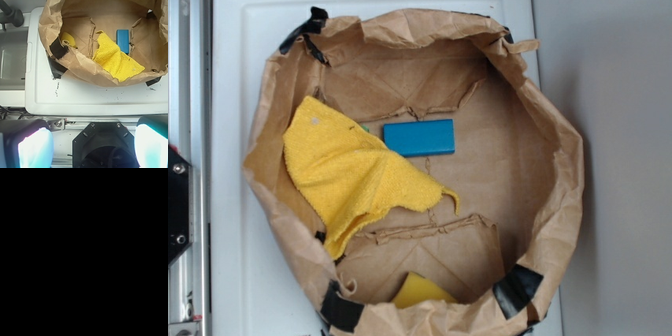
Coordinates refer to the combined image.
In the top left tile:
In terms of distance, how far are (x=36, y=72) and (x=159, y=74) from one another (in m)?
0.276

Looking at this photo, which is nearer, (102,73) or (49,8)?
(102,73)

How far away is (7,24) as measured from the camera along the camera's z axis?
0.337 metres

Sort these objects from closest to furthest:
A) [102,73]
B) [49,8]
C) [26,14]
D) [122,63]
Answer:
[102,73]
[49,8]
[122,63]
[26,14]

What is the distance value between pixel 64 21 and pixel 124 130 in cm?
31.3

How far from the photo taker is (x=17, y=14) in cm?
30.4

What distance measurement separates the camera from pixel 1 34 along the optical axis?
0.343m

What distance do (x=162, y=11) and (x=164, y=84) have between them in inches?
6.70

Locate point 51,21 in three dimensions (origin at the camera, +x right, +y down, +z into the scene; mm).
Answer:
(-57, -110, 204)

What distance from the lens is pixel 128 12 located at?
0.293 metres

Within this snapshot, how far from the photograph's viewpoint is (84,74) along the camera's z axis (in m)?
0.185

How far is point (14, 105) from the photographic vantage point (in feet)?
1.013

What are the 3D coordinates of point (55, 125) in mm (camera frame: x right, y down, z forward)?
(-70, 102, 285)

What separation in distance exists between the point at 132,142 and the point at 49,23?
300 millimetres

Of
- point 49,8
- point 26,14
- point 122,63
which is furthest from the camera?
point 26,14

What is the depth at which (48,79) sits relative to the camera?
0.984 ft

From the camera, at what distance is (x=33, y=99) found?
29.6 centimetres

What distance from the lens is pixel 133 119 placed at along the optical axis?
270mm

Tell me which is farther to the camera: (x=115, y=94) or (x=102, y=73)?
(x=115, y=94)

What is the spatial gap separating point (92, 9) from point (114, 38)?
94mm

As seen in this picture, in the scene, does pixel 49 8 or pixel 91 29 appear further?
pixel 91 29

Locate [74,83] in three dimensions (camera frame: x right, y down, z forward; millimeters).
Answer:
(-25, -1, 293)

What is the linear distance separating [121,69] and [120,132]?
14.4cm
